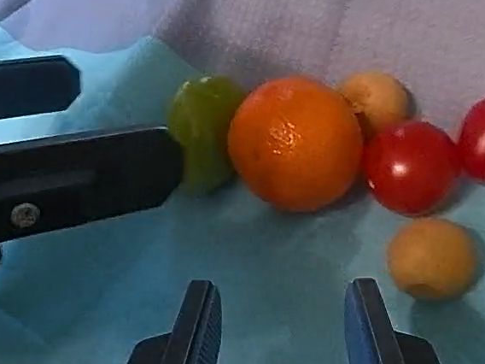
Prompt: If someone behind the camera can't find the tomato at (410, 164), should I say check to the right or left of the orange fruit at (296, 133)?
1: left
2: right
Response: 2

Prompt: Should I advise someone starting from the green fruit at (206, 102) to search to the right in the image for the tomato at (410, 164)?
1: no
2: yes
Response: 2

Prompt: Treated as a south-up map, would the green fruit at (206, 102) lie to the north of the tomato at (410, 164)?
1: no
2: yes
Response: 1

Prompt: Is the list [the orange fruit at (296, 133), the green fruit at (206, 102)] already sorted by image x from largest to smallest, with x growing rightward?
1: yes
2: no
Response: 1

